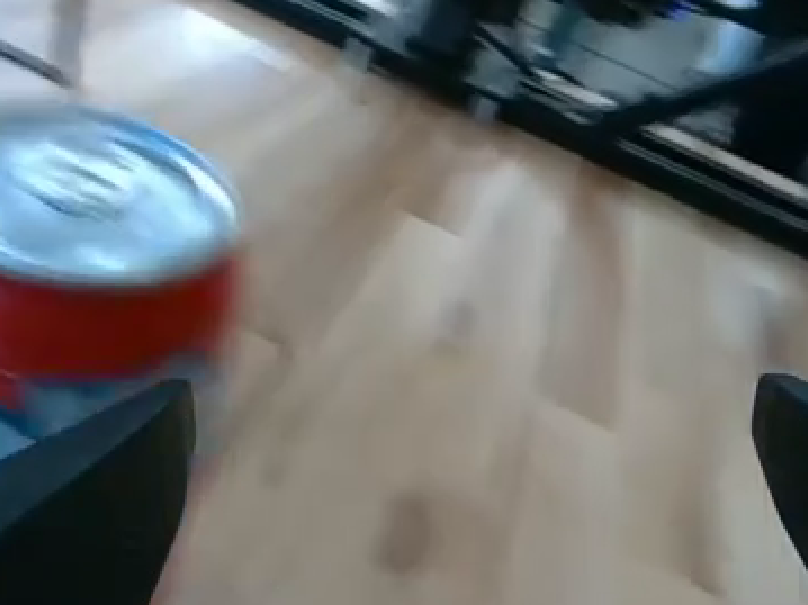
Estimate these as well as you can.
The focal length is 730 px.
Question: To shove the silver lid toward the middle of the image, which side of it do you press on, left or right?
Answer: Left.

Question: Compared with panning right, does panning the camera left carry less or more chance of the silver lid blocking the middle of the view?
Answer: More.

